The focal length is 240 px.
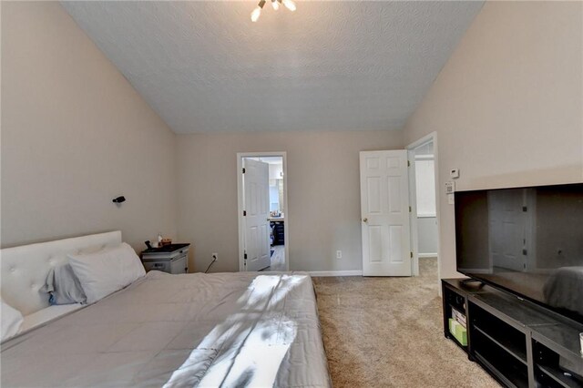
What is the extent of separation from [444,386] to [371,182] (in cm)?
258

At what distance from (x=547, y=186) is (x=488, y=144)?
0.87 meters

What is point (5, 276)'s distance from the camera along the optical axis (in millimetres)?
1489

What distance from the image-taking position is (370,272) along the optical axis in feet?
12.0

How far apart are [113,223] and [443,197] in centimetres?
367

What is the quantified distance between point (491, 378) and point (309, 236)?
255 cm

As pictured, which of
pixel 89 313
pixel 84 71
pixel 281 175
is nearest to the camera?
pixel 89 313

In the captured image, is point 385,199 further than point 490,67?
Yes

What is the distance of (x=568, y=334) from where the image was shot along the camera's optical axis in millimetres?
1222

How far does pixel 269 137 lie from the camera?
387cm

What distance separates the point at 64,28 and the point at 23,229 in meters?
1.76

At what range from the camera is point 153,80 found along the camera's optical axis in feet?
9.33

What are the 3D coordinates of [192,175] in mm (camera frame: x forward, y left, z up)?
(3889, 1627, 307)

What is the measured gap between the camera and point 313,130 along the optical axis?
3.83 metres

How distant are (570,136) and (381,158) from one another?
2263 mm

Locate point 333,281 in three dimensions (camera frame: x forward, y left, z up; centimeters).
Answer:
(347, -62, -129)

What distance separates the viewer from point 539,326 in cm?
131

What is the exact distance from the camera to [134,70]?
2701 millimetres

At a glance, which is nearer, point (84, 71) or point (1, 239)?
point (1, 239)

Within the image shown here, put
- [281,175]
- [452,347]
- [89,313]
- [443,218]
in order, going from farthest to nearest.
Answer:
[281,175]
[443,218]
[452,347]
[89,313]

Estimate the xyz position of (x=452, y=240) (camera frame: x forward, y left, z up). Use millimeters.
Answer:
(2582, -1758, -513)

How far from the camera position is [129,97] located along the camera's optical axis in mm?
2863

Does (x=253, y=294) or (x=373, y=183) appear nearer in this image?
(x=253, y=294)
